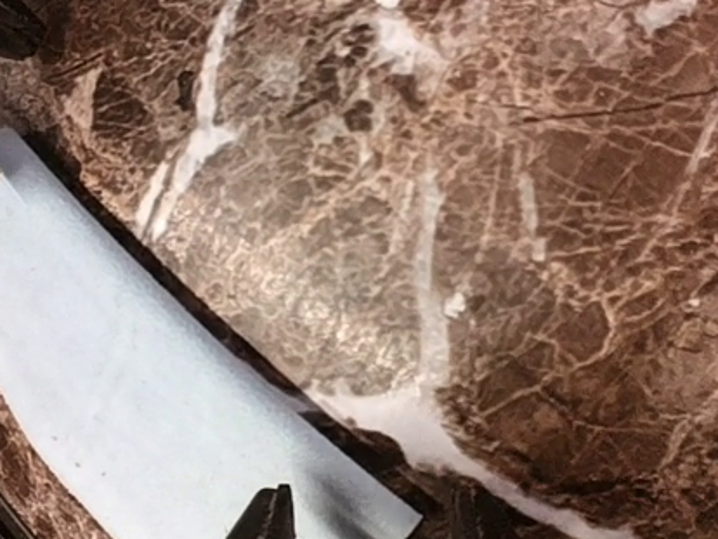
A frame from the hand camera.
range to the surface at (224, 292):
115 millimetres
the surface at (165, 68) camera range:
117 millimetres
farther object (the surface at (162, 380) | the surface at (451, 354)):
The surface at (162, 380)
